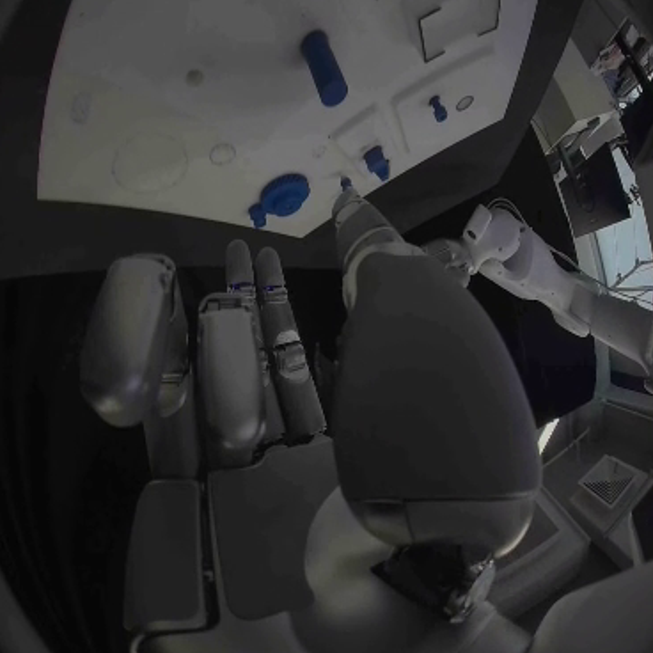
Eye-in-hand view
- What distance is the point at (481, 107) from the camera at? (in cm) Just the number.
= 20.7
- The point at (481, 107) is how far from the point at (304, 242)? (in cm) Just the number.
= 34.8
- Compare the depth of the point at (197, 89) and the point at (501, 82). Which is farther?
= point at (501, 82)
